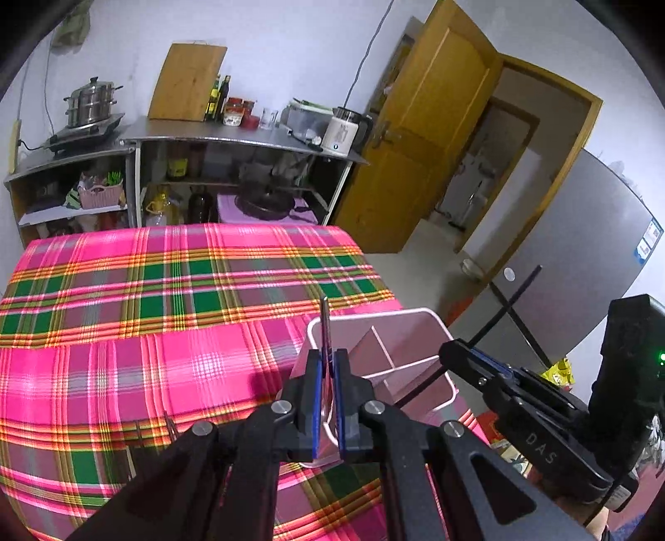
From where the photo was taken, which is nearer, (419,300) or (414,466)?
(414,466)

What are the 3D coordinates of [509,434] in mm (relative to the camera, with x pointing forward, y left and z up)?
(88, -89, -71)

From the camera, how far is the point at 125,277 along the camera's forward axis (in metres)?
0.298

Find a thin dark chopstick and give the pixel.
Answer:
[326, 321]

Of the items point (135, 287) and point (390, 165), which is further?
point (390, 165)

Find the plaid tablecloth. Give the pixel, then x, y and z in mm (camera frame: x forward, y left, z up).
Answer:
[167, 324], at (280, 210, -44)

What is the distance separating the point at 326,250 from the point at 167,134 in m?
0.854

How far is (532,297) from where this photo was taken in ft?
2.640

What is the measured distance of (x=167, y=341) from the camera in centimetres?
26.5

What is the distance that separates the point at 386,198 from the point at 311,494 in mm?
1680

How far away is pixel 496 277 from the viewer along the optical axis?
0.957 m

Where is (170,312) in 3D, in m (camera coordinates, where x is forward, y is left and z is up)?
(0.292, 0.213, -0.029)

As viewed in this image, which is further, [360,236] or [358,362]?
[360,236]

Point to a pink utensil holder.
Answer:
[385,358]

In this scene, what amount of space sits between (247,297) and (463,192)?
391.7cm

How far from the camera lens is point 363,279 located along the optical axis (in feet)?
1.630

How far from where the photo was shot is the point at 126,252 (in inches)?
12.90

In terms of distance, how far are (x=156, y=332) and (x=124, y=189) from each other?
951mm

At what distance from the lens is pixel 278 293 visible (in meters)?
0.391

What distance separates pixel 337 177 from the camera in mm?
1343
